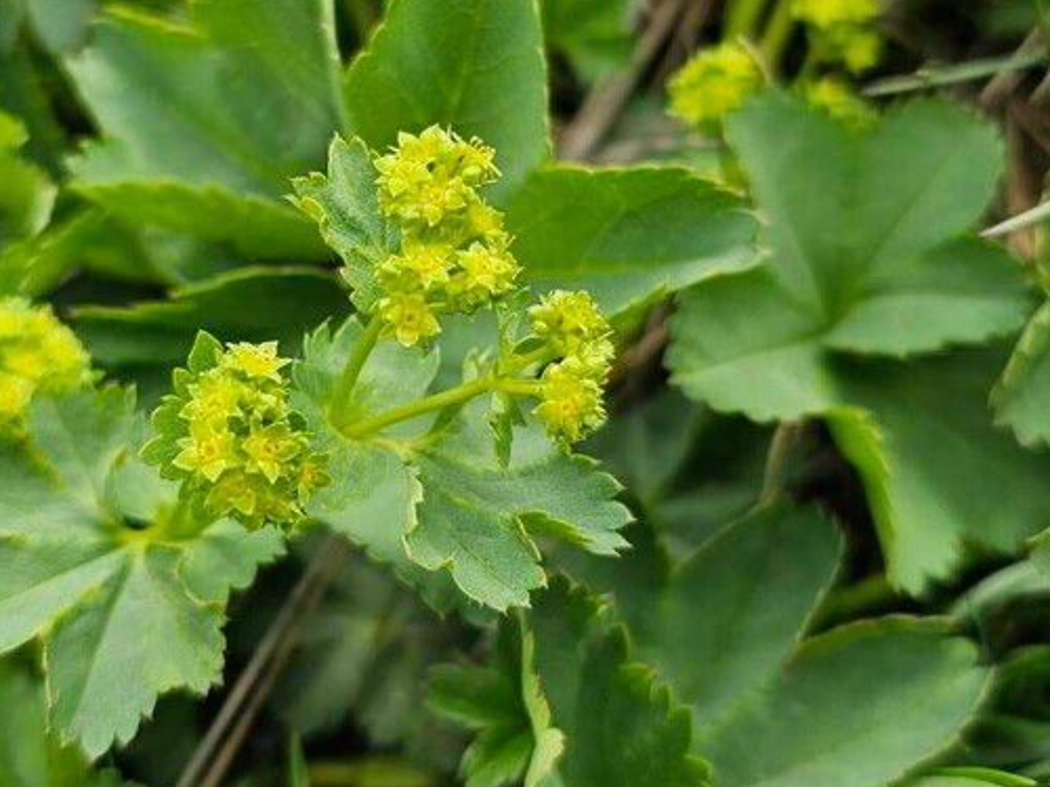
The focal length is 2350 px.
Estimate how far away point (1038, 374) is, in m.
0.172
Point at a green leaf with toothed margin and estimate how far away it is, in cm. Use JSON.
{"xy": [754, 743], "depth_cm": 17.1}
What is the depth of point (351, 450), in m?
0.151
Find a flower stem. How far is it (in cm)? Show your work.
Position in the image: (439, 403)
Endpoints: (345, 431), (536, 383)
Span in pixels = √((536 - 345)² + (431 - 383)²) = 197 px
Actual span ≈ 1.2 cm
Distance = focal length · actual span / span in pixels = 2350 · 1.2 / 197 = 14.3 cm
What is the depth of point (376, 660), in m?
0.180
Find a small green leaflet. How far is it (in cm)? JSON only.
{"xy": [78, 565], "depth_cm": 15.9}
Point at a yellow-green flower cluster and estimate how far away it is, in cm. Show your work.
Position in the image: (439, 234)
Endpoints: (431, 336), (439, 126)
Span in pixels = √((439 - 431)² + (336 - 126)²) = 210 px
Actual span ≈ 1.3 cm
Distance = focal length · actual span / span in pixels = 2350 · 1.3 / 210 = 14.5 cm
